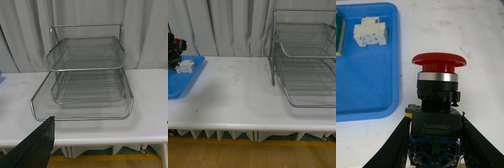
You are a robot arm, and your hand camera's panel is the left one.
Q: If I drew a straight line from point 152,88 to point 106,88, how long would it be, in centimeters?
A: 20.4 cm
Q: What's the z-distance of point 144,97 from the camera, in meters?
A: 0.537 m
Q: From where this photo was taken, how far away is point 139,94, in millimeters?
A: 553 mm
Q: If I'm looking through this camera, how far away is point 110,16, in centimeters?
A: 62.6 cm
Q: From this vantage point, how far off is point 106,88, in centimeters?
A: 60.0 cm
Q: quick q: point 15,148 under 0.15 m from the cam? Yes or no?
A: Yes
